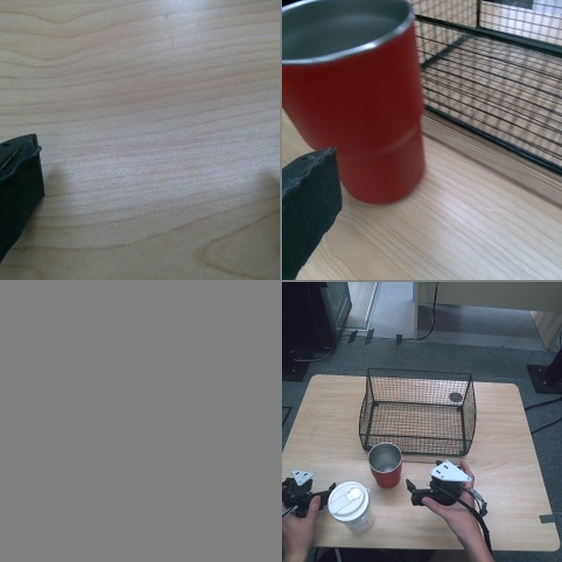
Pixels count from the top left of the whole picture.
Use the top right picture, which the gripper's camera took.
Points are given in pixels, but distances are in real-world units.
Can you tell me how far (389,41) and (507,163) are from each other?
0.498 feet

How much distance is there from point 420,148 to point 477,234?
0.243 ft

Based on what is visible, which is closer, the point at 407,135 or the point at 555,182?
the point at 407,135

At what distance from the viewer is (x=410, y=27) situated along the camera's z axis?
122 millimetres

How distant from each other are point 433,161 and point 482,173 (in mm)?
45

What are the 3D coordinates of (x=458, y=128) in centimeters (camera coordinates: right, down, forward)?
(3.7, -1.1, 25.4)

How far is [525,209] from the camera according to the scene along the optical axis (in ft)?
0.612

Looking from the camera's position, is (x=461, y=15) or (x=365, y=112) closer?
(x=365, y=112)

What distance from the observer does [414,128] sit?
0.526 ft

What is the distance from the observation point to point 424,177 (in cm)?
21.8

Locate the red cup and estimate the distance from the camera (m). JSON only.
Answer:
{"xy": [343, 99], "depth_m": 0.119}

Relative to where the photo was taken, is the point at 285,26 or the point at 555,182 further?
the point at 555,182

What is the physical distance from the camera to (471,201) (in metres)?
0.197

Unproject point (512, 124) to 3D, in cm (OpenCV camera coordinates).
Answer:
(8.4, -1.5, 23.1)

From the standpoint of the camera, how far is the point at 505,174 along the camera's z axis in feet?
0.688

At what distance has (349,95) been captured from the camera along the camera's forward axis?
0.388 feet

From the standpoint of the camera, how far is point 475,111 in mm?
268

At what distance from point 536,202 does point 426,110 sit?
0.148 meters
